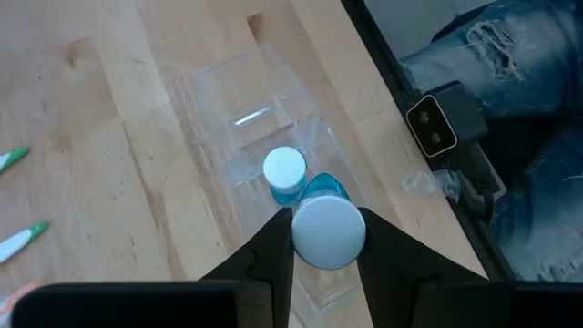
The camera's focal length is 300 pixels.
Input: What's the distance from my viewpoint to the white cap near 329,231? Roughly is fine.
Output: 87mm.
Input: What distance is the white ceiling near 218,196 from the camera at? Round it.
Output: I don't see a white ceiling.
